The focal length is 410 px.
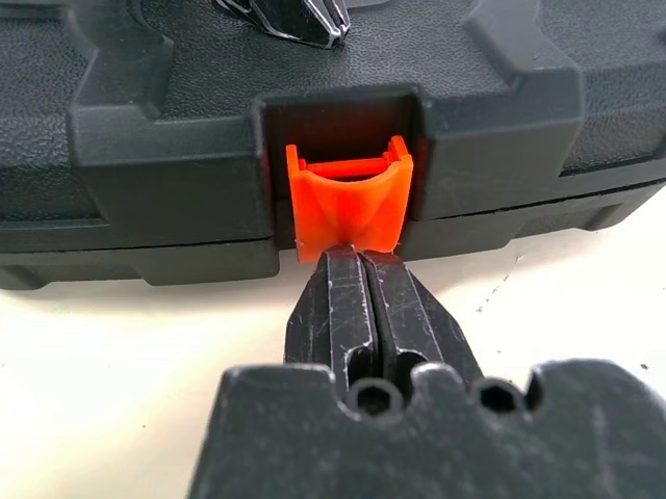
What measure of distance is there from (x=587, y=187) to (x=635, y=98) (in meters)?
0.024

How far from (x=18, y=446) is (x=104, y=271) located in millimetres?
48

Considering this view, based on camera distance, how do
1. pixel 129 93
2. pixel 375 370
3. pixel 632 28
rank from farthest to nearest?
pixel 632 28 → pixel 129 93 → pixel 375 370

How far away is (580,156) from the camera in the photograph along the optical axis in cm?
10.6

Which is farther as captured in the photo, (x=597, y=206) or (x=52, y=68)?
(x=597, y=206)

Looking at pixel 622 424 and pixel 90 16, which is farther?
pixel 90 16

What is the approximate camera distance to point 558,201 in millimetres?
116

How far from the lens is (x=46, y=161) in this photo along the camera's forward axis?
8.3cm

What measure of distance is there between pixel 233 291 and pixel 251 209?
40mm

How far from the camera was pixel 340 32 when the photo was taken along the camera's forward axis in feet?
0.337

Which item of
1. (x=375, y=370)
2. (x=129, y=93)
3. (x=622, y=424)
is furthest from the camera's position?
(x=129, y=93)

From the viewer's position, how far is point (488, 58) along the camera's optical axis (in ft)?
0.318

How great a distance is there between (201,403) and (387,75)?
94 mm

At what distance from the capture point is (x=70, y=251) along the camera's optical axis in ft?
0.339

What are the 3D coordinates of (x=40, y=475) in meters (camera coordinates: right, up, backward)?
(-0.069, -0.056, -0.098)

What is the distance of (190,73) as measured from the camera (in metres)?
0.094

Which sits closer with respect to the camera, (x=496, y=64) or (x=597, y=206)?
(x=496, y=64)

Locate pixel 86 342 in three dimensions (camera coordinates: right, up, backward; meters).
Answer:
(-0.069, -0.028, -0.118)

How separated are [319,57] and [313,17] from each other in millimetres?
12

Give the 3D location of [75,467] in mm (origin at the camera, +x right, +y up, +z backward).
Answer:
(-61, -55, -99)

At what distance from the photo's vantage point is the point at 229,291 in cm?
12.7

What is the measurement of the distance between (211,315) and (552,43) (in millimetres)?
116

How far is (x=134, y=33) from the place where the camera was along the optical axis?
3.96 inches
